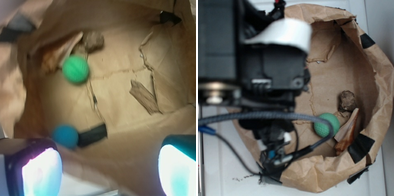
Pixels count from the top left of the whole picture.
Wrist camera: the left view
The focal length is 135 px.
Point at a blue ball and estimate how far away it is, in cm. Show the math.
Position in the image: (65, 135)
Endpoints: (52, 131), (78, 139)
Apparent size = √((78 - 52)² + (139 - 131)²) = 27 px
Physical size ≈ 3.9 cm
Depth = focal length · physical size / apparent size = 135 · 3.9 / 27 = 19.5 cm
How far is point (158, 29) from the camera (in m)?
0.224
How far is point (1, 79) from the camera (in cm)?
12.1
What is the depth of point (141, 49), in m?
0.225
